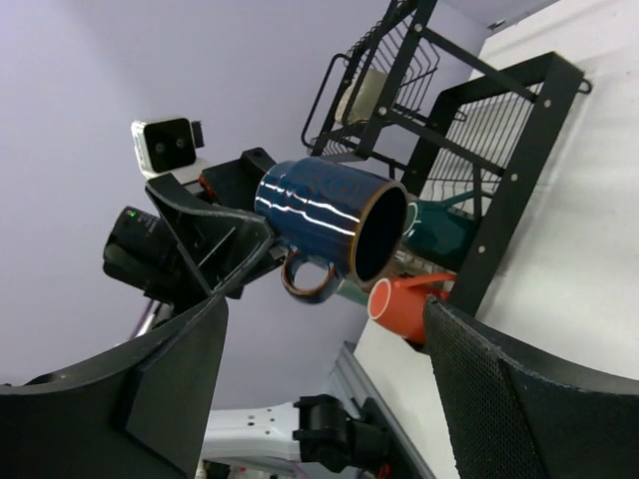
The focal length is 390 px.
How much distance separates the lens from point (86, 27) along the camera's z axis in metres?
0.654

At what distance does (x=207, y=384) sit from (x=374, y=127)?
0.359 metres

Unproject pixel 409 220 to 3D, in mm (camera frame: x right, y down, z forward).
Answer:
(102, -32, 489)

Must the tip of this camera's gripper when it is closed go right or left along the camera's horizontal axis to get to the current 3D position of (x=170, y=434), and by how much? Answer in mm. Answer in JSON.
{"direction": "left", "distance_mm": 36}

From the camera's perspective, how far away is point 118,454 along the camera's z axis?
0.071 metres

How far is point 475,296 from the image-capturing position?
488 millimetres

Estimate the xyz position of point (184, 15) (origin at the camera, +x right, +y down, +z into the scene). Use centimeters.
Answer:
(-25.2, -40.4, 68.2)

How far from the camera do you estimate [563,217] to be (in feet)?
1.457

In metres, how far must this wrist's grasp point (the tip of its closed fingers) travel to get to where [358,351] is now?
0.688

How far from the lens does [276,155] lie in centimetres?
76.3

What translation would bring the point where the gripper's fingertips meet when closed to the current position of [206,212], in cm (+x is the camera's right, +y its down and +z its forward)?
(-7.8, -4.0, 10.7)

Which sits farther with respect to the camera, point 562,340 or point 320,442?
point 320,442

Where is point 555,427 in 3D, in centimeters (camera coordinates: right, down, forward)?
(3.5, 2.8, 6.0)

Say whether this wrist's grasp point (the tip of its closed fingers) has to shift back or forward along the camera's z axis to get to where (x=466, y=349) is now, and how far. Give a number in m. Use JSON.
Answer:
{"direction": "back", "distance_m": 0.051}

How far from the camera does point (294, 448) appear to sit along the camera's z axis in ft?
1.747

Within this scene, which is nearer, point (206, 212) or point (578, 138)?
point (206, 212)

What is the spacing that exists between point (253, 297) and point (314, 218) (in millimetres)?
634

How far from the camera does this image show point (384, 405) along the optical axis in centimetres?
64.0

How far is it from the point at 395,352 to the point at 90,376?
646 mm

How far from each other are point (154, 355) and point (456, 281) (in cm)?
43.6

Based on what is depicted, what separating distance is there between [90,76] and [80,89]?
2.8 cm

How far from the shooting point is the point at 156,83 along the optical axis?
694 mm

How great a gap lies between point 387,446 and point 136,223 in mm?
466

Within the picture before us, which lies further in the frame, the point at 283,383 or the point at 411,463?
the point at 283,383

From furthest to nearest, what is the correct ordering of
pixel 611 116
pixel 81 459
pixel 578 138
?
1. pixel 578 138
2. pixel 611 116
3. pixel 81 459

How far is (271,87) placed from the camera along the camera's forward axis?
2.425ft

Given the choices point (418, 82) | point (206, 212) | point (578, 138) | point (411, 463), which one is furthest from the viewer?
point (418, 82)
